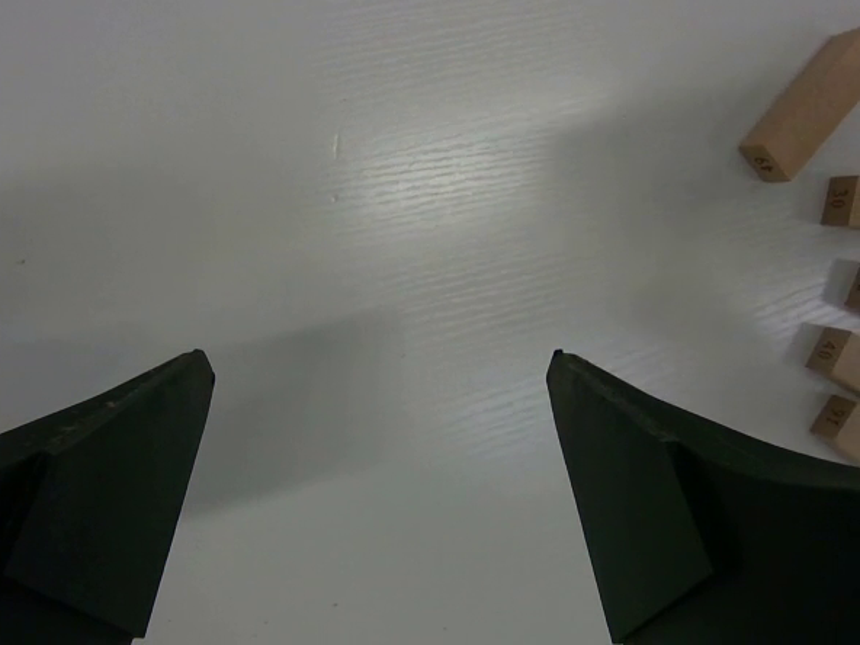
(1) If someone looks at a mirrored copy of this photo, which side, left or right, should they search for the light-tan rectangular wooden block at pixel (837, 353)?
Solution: left
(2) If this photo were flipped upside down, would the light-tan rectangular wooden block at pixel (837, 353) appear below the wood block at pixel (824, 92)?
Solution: no
